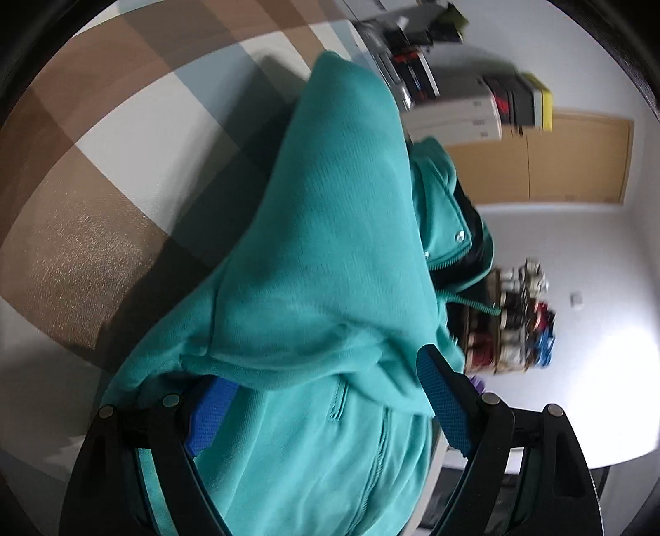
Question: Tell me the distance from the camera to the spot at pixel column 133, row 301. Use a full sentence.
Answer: Looking through the camera, the spot at pixel column 133, row 301 is about 76 mm away.

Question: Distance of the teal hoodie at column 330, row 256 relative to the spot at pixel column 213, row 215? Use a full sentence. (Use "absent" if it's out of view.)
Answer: The actual distance between the spot at pixel column 213, row 215 and the teal hoodie at column 330, row 256 is close to 62 mm.

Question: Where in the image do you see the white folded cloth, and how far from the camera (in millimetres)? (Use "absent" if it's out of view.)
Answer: absent

